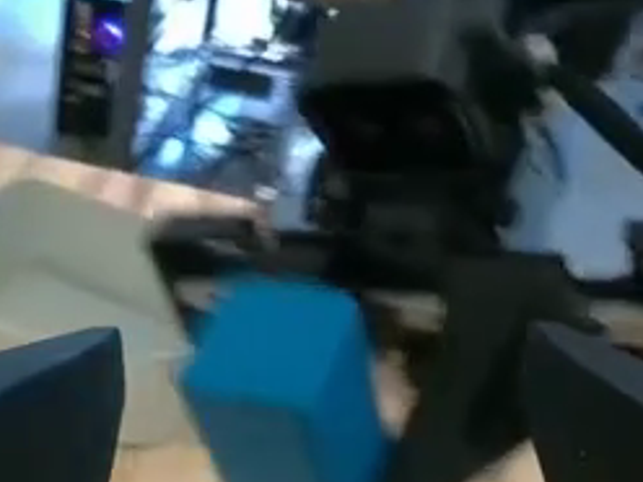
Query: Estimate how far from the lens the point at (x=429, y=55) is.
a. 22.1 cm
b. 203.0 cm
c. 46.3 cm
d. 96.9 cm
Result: a. 22.1 cm
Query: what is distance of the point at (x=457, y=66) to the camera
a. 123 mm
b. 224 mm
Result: b. 224 mm
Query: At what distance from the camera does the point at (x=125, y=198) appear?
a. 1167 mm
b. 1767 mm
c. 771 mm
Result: c. 771 mm
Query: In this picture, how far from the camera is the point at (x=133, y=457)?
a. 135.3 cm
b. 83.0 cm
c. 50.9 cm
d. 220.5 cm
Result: c. 50.9 cm
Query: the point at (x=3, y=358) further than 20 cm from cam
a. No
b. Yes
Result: a. No
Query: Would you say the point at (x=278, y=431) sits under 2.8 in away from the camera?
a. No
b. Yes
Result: a. No
